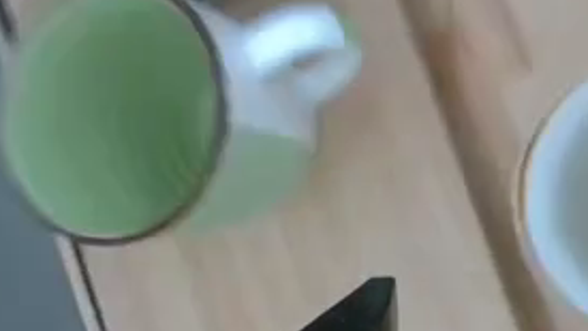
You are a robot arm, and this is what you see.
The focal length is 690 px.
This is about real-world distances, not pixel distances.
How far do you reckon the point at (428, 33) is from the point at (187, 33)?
~0.152 metres

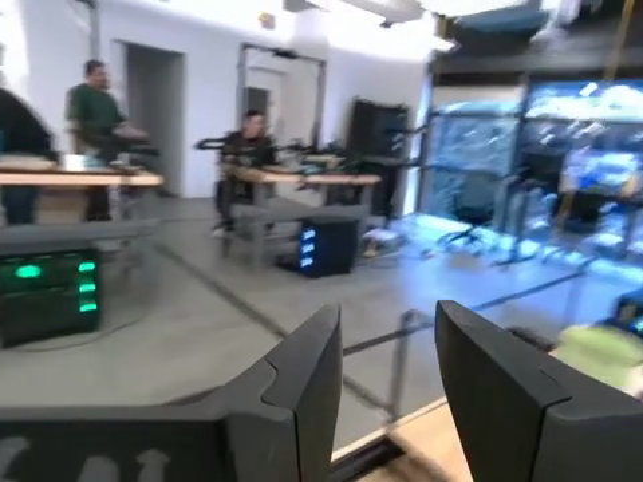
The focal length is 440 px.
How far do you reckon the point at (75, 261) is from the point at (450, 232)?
~4.088 metres

